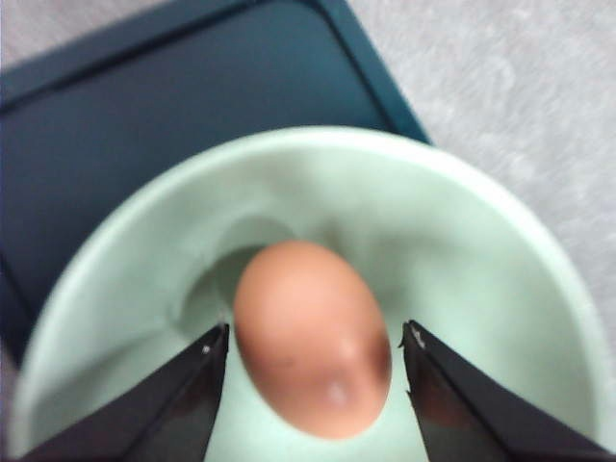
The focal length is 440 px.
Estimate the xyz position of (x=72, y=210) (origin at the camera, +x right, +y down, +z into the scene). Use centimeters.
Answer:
(-8.8, -0.7, 15.5)

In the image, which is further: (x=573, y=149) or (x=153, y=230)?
(x=573, y=149)

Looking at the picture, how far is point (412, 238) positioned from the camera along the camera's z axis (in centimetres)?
14.4

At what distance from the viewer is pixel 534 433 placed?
7.4 centimetres

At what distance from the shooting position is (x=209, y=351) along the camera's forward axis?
0.11 meters

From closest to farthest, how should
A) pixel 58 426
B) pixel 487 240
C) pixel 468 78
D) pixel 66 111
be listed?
1. pixel 58 426
2. pixel 487 240
3. pixel 66 111
4. pixel 468 78

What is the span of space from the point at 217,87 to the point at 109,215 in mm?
63

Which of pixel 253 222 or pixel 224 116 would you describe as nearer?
pixel 253 222

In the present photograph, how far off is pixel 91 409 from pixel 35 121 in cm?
10.7

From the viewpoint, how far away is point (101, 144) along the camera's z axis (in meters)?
0.16

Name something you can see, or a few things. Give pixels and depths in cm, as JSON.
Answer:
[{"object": "bowl", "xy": [463, 250], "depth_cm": 13.5}, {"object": "brown egg", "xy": [309, 338], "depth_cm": 10.9}]

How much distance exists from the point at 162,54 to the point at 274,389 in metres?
0.13

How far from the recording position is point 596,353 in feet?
0.38

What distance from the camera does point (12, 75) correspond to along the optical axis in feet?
0.51

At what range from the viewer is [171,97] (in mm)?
167

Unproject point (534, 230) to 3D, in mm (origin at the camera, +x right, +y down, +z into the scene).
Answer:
(58, 0, 120)

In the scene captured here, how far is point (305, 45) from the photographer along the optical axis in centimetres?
17.8

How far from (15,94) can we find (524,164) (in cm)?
19.8
